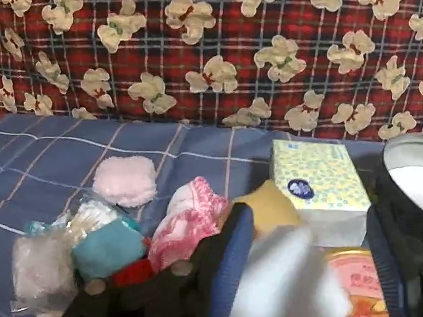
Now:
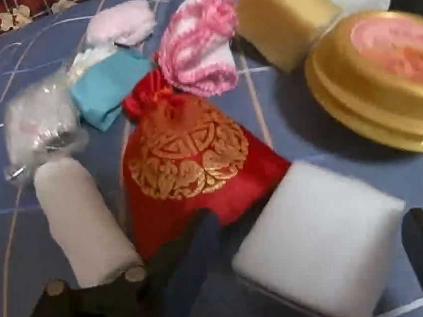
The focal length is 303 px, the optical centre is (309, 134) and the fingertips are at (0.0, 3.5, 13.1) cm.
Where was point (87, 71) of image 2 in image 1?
[88, 235]
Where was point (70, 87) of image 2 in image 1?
[72, 248]
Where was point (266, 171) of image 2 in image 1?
out of view
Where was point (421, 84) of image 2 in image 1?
out of view
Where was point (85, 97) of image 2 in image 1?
[83, 260]
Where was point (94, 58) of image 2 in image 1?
[96, 219]
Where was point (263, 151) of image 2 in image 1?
out of view
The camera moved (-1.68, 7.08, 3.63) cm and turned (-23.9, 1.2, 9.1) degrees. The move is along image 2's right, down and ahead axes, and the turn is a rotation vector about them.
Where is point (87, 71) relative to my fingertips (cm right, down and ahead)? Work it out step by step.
Same point in image 1: (88, 235)
Lens distortion: too large to triangulate
Depth by eye ≈ 16.5 cm
Right of the camera ≈ -15.3 cm
Down from the camera ≈ -4.3 cm
Offset = (right, down, depth) - fingertips = (-15.3, -4.3, 16.5) - (0.0, 3.5, 13.1) = (-15.3, -7.8, 3.4) cm
Between the fingers? no
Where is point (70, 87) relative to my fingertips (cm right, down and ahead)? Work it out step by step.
Same point in image 1: (72, 248)
Lens distortion: too large to triangulate
Depth by eye ≈ 14.8 cm
Right of the camera ≈ -15.4 cm
Down from the camera ≈ -3.0 cm
Offset = (right, down, depth) - fingertips = (-15.4, -3.0, 14.8) - (0.0, 3.5, 13.1) = (-15.4, -6.5, 1.7) cm
Between the fingers? no
